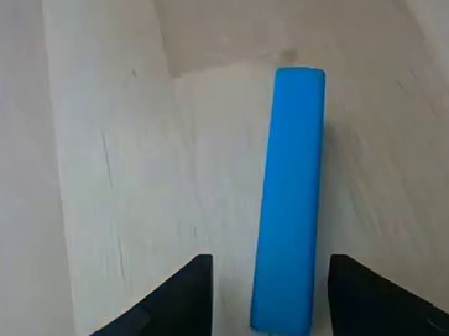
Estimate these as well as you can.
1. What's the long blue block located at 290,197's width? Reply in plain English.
It measures about 1.5 centimetres.
